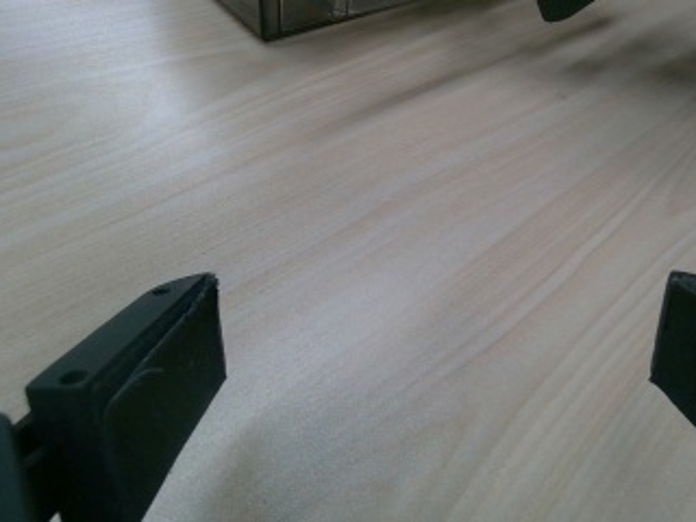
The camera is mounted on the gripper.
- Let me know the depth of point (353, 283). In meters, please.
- 0.159 meters
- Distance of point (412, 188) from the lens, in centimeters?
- 18.7 centimeters
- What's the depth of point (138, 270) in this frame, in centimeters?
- 15.4 centimeters
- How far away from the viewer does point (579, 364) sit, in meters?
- 0.149 meters
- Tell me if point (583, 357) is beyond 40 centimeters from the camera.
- No
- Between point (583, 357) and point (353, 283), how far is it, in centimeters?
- 8.1 centimeters
